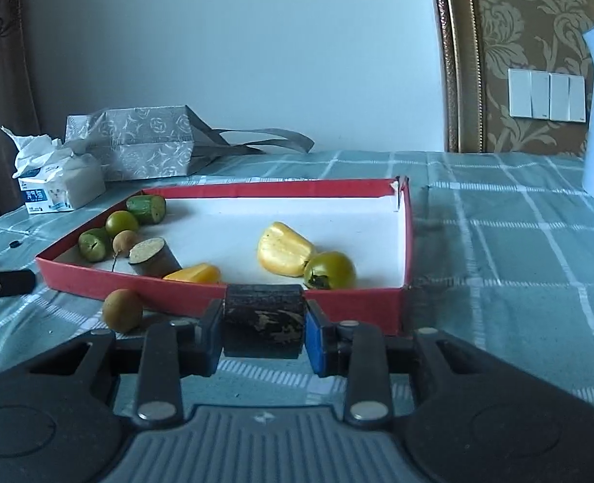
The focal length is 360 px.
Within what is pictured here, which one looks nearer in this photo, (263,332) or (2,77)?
(263,332)

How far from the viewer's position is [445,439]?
0.049 metres

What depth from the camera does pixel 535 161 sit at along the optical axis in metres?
0.469

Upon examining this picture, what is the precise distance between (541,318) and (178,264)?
0.277 metres

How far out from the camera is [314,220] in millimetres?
362

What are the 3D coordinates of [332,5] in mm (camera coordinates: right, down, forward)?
(86, -489, 639)

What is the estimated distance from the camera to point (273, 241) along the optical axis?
0.939 feet

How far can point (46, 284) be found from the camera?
0.284 metres

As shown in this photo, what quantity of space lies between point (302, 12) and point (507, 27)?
1.395 feet

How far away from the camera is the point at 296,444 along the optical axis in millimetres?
51

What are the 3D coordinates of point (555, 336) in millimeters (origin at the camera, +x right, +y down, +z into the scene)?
(165, 62, 181)

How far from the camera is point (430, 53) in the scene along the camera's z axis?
0.629 metres

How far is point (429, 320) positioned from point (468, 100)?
1.707 ft

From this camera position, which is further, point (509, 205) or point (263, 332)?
point (509, 205)

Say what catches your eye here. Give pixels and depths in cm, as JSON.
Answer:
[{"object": "silver gift bag", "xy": [140, 147], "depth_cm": 56.2}, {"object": "tissue pack", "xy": [59, 181], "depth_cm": 46.6}, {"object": "checked cloth", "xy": [518, 259], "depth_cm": 26.2}, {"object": "dark eggplant chunk", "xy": [264, 317], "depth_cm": 12.4}, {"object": "green persimmon", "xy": [330, 269], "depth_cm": 23.0}, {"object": "small brown round fruit", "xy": [122, 309], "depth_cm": 22.3}]

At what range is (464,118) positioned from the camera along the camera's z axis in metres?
0.589

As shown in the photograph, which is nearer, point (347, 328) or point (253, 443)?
point (253, 443)

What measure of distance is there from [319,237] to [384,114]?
1.627 ft
